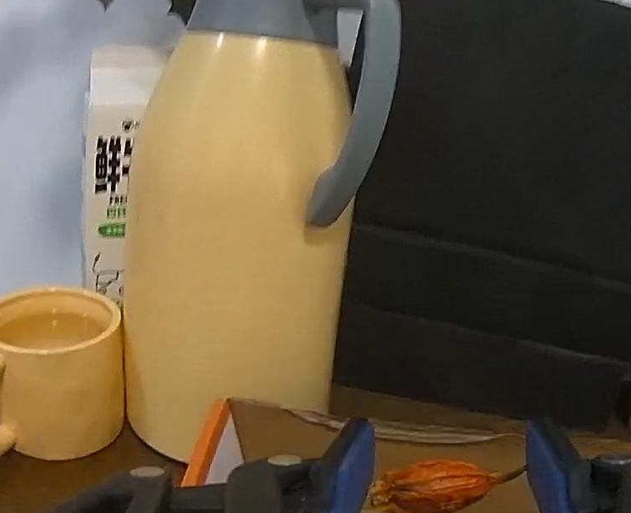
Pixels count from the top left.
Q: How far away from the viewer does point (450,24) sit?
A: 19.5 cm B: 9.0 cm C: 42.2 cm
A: C
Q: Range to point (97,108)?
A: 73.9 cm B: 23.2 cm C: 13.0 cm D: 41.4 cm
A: D
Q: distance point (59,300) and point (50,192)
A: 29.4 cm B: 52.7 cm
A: A
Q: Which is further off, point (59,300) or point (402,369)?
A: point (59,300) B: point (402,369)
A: B
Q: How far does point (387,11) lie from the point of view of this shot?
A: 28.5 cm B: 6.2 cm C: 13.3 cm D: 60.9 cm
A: A
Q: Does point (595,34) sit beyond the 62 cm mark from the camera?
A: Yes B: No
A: B
